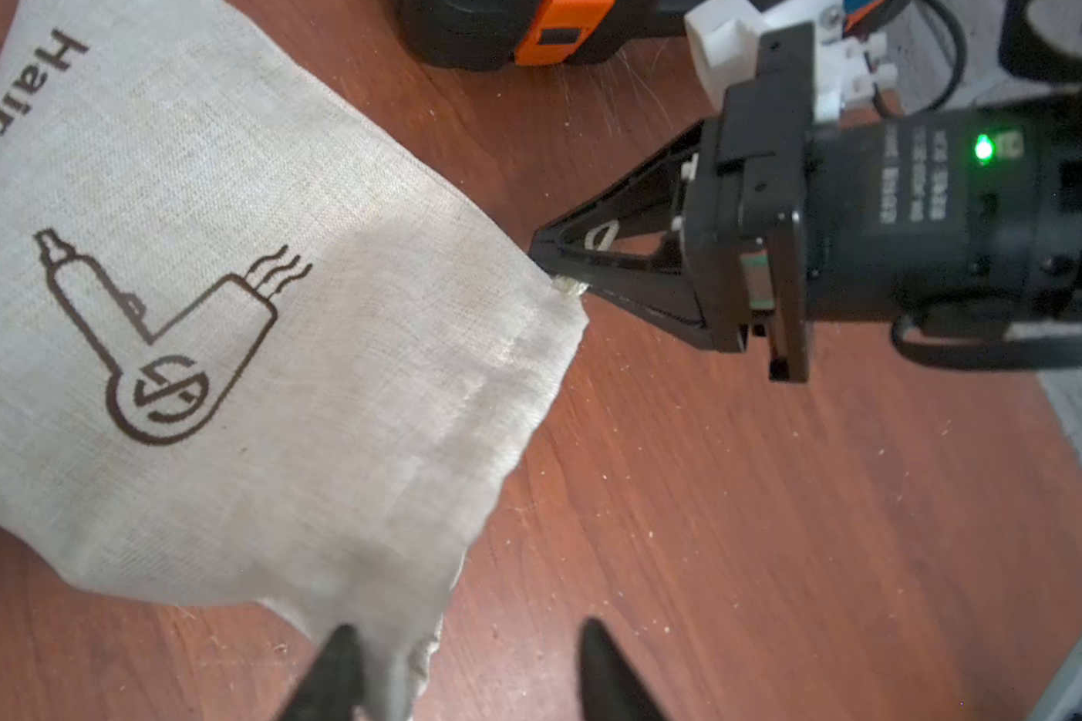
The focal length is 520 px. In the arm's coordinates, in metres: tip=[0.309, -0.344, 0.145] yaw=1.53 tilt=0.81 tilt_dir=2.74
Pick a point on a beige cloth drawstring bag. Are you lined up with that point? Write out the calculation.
Beige cloth drawstring bag: at (192, 315)
Going straight down, the gripper lands at: (365, 558)
Error right in the image ≈ -0.068 m
Error up in the image ≈ 0.078 m
Image right, in the arm's axes = (cos(yaw), sin(yaw)) = (cos(1.53), sin(1.53)) = (0.041, 0.999)
Image up, in the arm's axes = (-sin(yaw), cos(yaw)) = (-0.999, 0.041)
Move = error right × image right + error up × image up = -0.068 × (0.041, 0.999) + 0.078 × (-0.999, 0.041) = (-0.081, -0.065) m
New position = tip + move = (0.309, -0.344) + (-0.081, -0.065) = (0.228, -0.409) m
Distance to move = √((-0.081)² + (-0.065)²) = 0.104 m
Lined up (within 0.02 m)? 0.104 ≥ 0.02, so no
